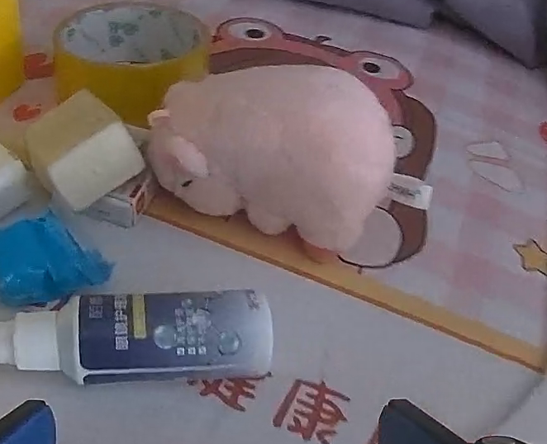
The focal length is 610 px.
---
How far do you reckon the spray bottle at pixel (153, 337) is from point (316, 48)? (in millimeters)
283

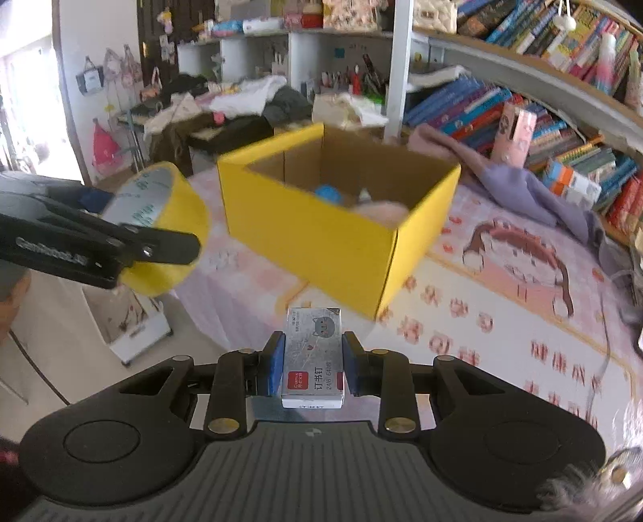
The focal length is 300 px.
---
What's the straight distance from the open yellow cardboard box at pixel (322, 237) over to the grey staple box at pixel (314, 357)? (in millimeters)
179

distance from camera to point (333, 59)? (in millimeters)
936

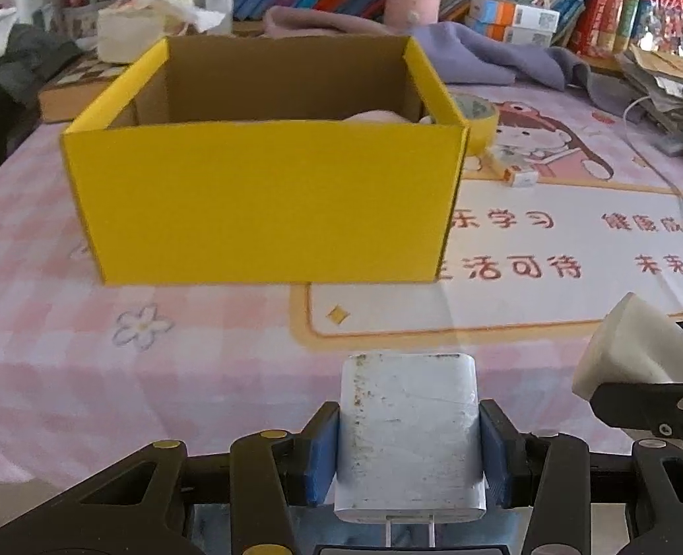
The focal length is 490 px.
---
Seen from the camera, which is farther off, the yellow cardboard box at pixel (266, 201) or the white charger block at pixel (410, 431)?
yellow cardboard box

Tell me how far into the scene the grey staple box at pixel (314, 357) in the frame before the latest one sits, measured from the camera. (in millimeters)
123

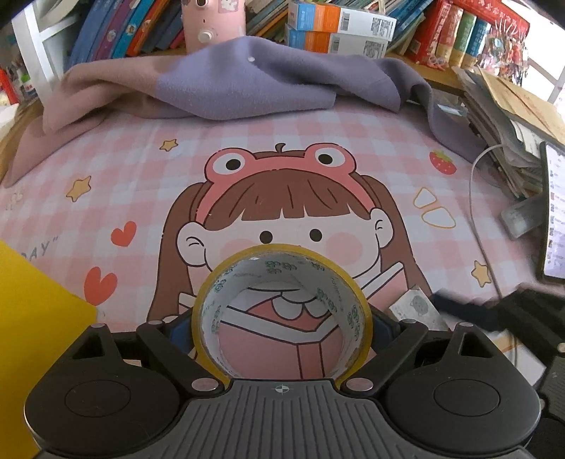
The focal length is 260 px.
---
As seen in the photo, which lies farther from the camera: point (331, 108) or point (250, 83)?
point (331, 108)

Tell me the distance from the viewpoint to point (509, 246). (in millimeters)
200

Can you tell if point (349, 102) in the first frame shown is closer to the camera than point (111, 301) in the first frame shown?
nope

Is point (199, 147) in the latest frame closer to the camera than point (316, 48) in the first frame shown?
yep

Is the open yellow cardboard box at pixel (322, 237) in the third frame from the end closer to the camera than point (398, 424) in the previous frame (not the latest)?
nope

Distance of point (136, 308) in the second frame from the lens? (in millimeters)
1119

